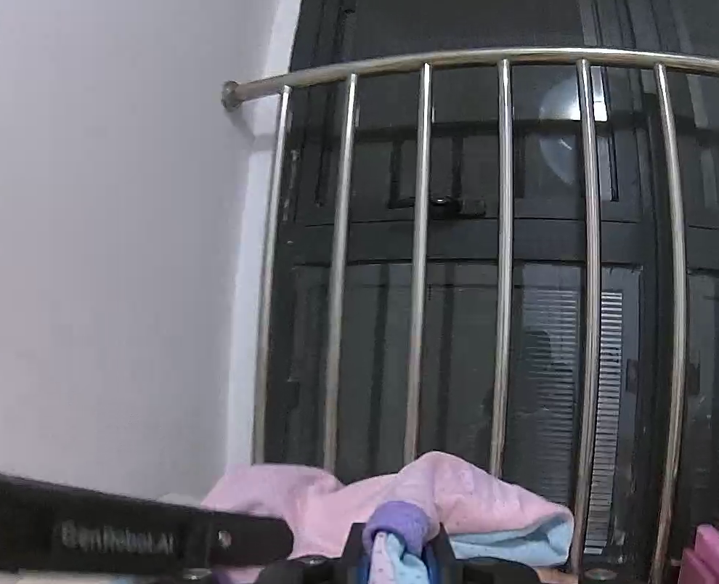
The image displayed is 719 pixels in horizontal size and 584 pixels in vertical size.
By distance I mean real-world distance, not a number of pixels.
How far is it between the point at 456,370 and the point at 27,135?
0.718 m

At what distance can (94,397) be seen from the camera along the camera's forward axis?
2.344 ft

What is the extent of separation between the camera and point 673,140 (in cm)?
71.9

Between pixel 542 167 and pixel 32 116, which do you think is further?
pixel 542 167

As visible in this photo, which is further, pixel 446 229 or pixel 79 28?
pixel 446 229

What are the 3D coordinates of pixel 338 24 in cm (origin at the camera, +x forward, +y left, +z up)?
(107.5, 5.3, 58.8)

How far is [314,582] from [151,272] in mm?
827

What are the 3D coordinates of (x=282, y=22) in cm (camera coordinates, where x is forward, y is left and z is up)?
(111.7, 17.7, 62.1)

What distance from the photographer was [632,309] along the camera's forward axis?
0.775 m

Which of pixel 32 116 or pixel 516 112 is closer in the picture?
pixel 32 116

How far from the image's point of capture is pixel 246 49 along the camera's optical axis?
1060 millimetres

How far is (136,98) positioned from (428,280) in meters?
0.566

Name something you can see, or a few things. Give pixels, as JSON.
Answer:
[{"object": "purple cuff", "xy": [399, 522]}, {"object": "garment", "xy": [471, 500]}]

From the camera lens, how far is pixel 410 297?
32.36 inches

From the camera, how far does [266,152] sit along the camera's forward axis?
3.553 feet

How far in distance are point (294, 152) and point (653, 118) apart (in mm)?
658

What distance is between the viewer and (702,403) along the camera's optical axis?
0.666m

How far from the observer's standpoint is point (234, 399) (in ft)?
3.327
